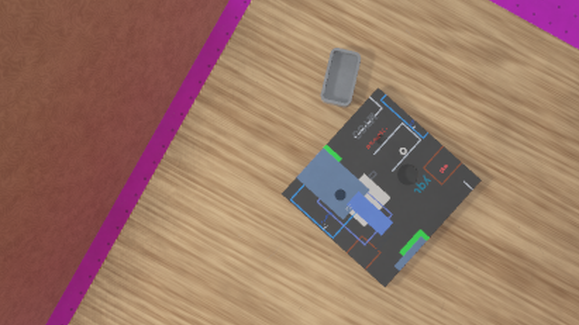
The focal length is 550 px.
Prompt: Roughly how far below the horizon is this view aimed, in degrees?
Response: 82°

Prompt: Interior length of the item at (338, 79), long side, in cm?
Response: 6 cm

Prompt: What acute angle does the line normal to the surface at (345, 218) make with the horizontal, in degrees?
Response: 90°

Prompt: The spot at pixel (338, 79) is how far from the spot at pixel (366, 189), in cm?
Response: 14 cm

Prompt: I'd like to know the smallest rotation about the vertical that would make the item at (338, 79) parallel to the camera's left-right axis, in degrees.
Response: 77°

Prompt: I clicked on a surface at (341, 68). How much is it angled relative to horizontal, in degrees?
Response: 0°

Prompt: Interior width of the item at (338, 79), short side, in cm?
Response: 3 cm

